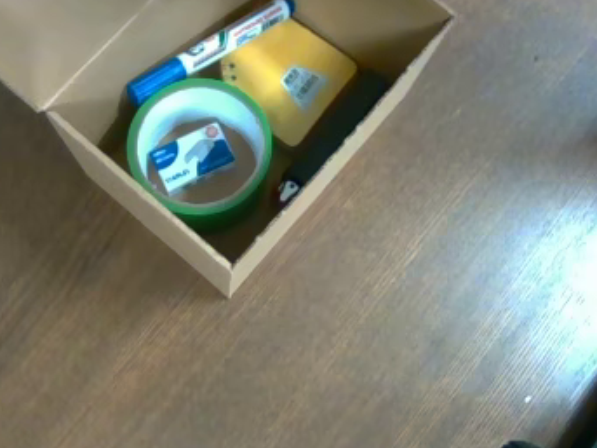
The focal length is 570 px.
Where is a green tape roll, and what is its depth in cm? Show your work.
Pixel: (199, 98)
Endpoints: (146, 101), (260, 196)
Span in the image = √((260 − 146)² + (196 − 101)²) = 148 px
True span ≈ 9.2 cm
Distance = focal length × true span / span in the image = 570 × 9.2 / 148 = 35.4 cm
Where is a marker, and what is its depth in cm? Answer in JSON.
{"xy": [199, 58], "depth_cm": 36.4}
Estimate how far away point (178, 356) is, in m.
0.38
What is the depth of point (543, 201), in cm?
39.4
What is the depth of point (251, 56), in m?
0.39
